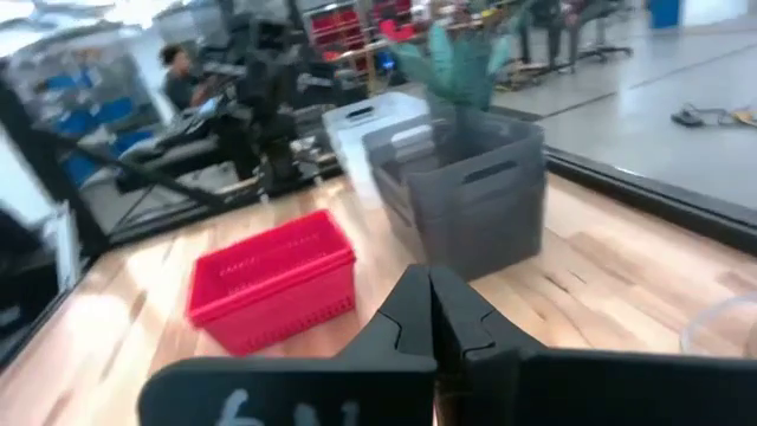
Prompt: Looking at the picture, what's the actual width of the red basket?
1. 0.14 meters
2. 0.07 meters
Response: 1

